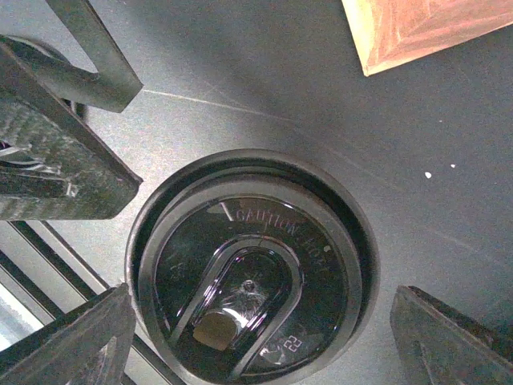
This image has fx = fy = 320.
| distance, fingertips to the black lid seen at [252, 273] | 0.4 in |
